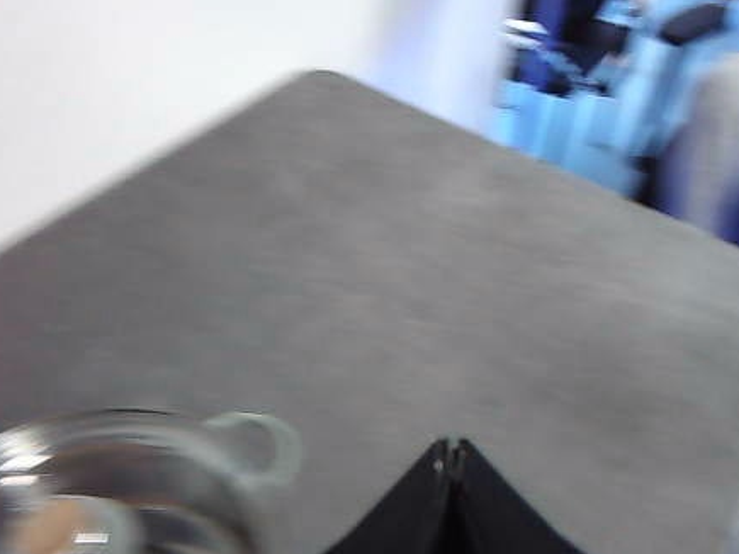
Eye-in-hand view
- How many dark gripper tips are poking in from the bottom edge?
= Two
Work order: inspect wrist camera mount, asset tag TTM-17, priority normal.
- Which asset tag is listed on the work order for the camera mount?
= The asset tag listed is TTM-17.
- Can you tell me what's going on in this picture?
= A blurry view from a gripper shows a grey surface with a clear, round glass piece of cookware at the lower left and some blue and dark items at the upper right.
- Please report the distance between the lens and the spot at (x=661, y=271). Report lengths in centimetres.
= 87.4
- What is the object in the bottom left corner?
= A glass pot or pot lid
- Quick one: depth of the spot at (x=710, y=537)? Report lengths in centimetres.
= 63.9
